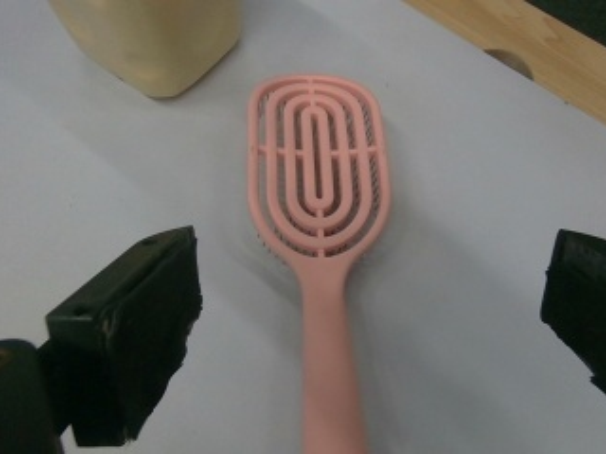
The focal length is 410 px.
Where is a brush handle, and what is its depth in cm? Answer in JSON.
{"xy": [334, 428], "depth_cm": 16.9}
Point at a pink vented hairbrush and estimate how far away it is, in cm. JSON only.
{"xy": [319, 186], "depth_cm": 21.2}
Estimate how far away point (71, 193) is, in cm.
22.8
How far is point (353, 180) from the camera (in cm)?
21.4
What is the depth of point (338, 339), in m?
0.189
